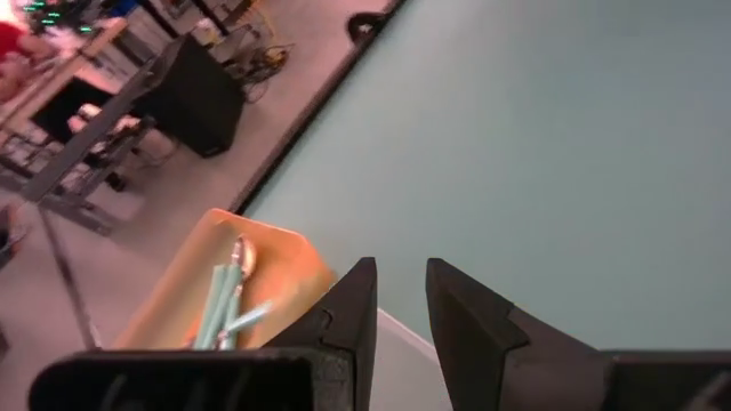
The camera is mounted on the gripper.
Operator: Checking: how far is the spot at pixel x=602, y=196 from my camera right now?
Robot: Around 31.1 centimeters.
Operator: How far from the camera would you say the spot at pixel x=508, y=82 is?
Robot: About 43.3 centimeters.
Operator: How far is the spot at pixel x=107, y=64 from where the picture was taken?
Robot: About 270.1 centimeters from the camera.
Operator: Which is closer to the camera if you compare the spot at pixel x=297, y=82 and the spot at pixel x=160, y=333?
Robot: The nearer one is the spot at pixel x=160, y=333.
